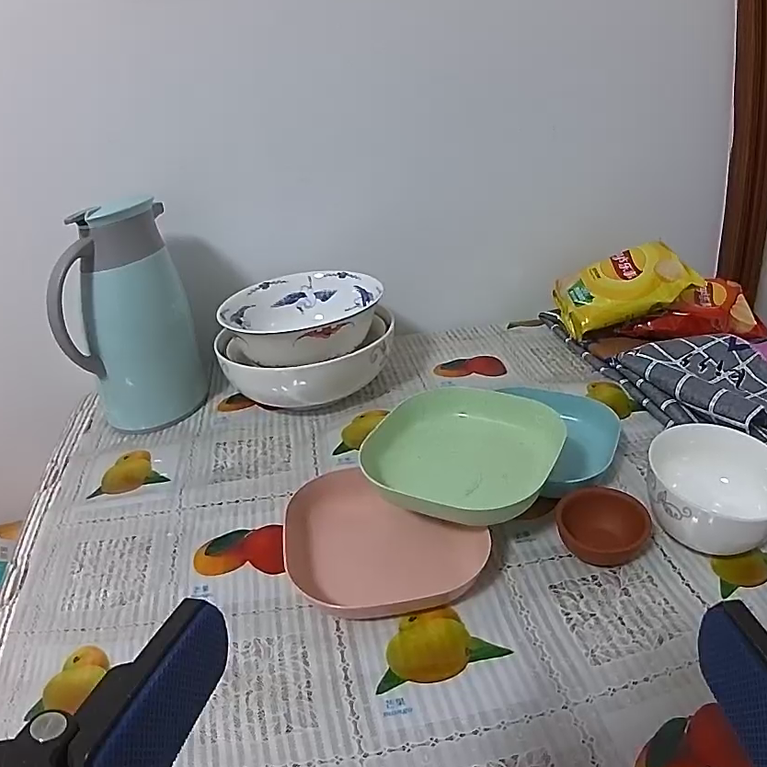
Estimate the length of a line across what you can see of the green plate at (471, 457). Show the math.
Physical size ~ 14.3 cm
Edge pixels: (373, 431), (548, 474)
Apparent size = sqrt((548 - 373)**2 + (474 - 431)**2) = 180 px
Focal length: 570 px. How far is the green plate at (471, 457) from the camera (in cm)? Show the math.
Distance from the camera = focal length * physical size / apparent size = 570 * 14.3 / 180 = 45.3 cm
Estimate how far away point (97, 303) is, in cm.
46.3
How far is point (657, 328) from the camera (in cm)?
68.6
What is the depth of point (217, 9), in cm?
45.0
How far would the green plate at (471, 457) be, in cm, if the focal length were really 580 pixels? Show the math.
Distance from the camera = focal length * physical size / apparent size = 580 * 14.3 / 180 = 46.1 cm
